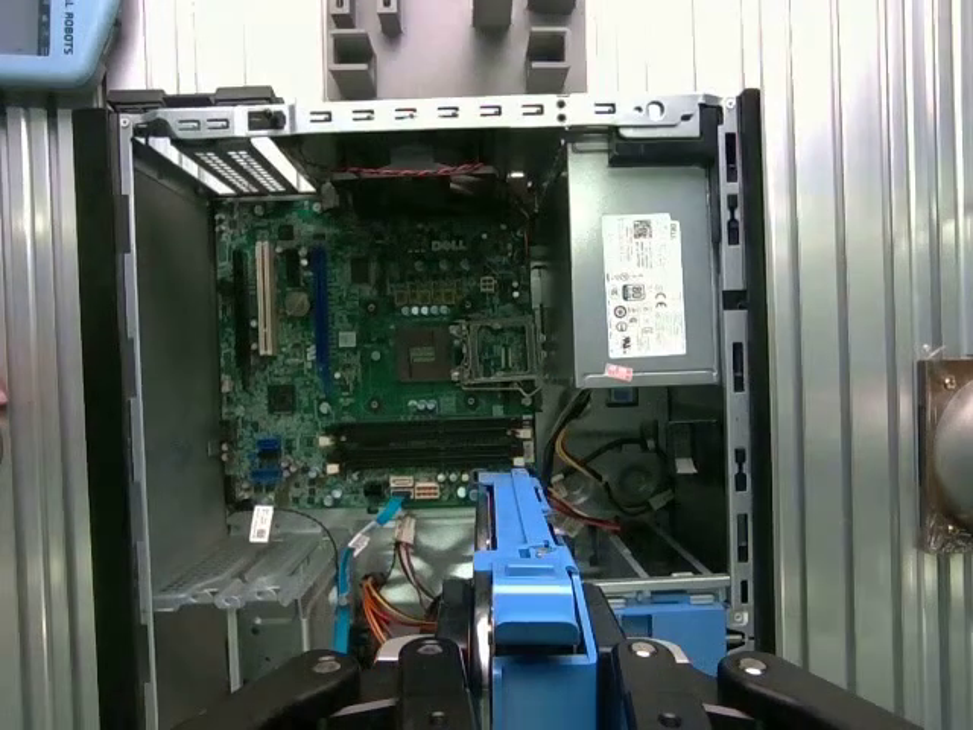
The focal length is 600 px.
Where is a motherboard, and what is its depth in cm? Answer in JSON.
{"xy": [380, 350], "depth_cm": 46.7}
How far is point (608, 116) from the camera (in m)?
0.313
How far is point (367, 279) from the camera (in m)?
0.466
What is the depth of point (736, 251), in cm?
31.9
